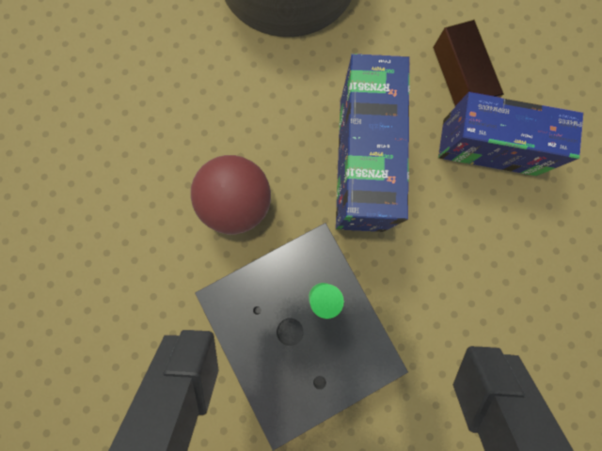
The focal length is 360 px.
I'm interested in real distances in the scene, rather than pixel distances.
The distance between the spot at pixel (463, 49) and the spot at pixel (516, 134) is 8 centimeters.
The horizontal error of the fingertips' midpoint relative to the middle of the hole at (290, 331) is 2 centimeters.
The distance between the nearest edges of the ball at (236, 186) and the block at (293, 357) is 2 centimeters.
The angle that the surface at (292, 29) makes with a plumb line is 2 degrees.
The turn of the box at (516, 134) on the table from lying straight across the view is 11 degrees.
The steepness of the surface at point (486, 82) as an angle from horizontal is 0 degrees.
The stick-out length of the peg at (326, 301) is 3 centimeters.
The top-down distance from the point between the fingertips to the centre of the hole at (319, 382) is 5 centimeters.
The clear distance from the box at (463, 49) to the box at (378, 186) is 5 centimeters.
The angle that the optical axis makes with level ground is 82 degrees.
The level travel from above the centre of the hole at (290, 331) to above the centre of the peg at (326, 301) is 3 centimeters.
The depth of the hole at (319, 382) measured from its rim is 1 centimeter.
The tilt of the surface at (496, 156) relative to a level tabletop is 90 degrees.
